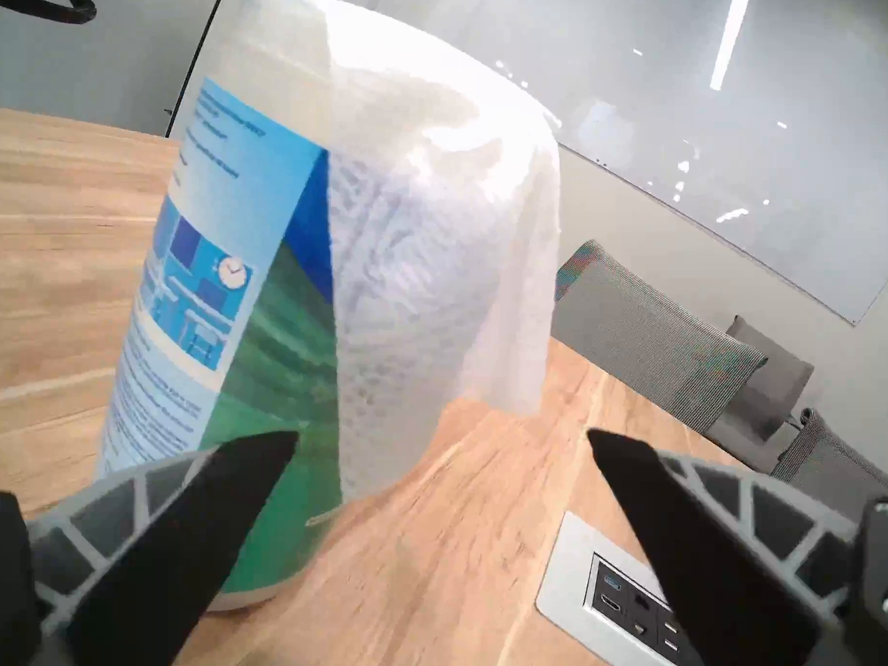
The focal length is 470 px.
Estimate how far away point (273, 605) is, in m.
0.192
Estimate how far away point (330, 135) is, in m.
0.106
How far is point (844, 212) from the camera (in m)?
1.959
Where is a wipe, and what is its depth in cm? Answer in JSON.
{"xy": [394, 184], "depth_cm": 10.3}
